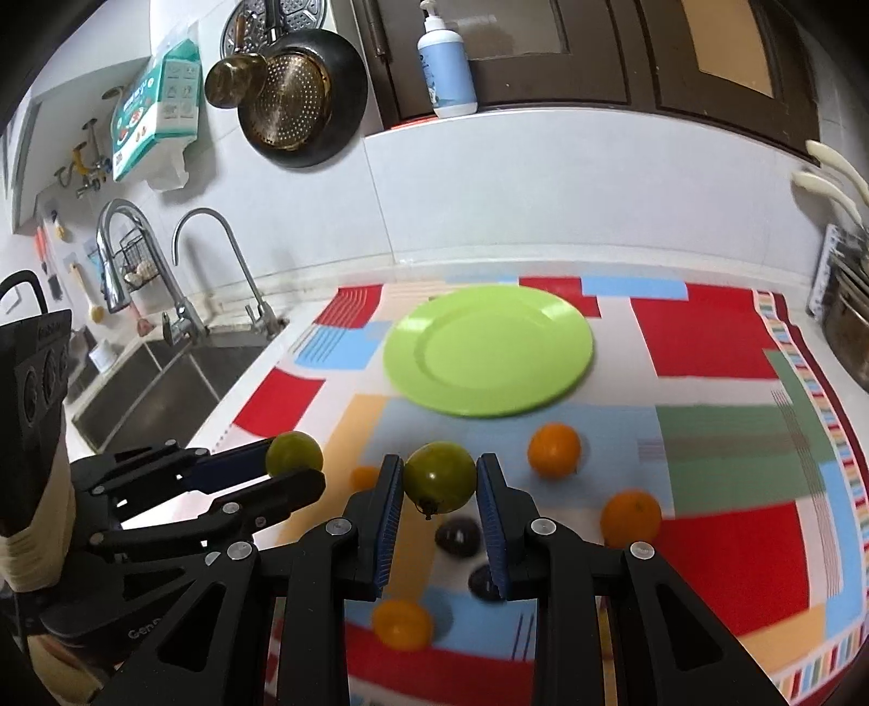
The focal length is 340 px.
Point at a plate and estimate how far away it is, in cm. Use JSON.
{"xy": [487, 349], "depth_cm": 35.2}
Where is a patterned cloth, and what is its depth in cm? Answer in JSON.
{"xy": [722, 337], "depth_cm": 29.3}
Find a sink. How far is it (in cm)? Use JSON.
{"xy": [158, 391], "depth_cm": 49.5}
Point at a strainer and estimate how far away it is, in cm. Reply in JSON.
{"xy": [293, 103], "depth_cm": 30.1}
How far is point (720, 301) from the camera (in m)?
0.329
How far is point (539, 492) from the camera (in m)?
0.223
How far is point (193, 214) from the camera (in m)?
0.333
